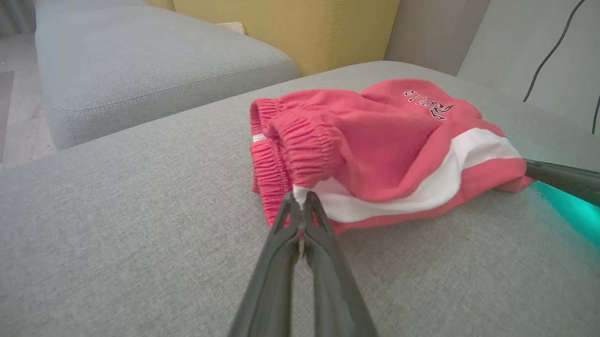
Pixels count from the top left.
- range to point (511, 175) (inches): 6.6
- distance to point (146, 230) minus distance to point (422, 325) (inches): 1.1
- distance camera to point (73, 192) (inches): 6.8
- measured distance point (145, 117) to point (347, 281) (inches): 19.1
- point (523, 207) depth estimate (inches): 7.7
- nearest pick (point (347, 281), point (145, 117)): point (347, 281)
